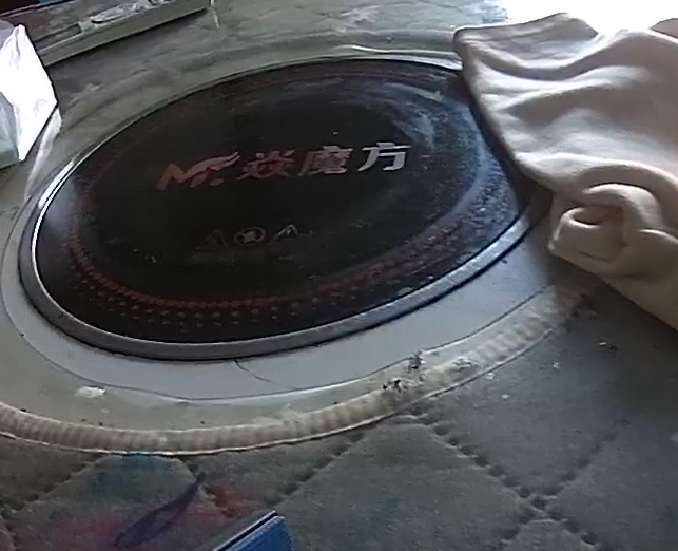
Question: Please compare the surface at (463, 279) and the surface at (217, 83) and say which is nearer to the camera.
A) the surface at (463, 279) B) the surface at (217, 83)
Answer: A

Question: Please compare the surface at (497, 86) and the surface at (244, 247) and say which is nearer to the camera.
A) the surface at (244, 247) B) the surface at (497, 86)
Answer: A

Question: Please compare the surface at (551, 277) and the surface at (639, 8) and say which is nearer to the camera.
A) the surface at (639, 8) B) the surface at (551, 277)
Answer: B

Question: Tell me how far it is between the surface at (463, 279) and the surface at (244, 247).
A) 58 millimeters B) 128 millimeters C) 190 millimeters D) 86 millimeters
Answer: D

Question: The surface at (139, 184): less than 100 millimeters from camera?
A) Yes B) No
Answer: B

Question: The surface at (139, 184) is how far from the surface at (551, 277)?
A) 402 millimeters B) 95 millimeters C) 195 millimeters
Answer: C

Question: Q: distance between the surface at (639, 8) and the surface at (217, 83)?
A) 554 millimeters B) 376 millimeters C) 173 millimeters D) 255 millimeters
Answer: D

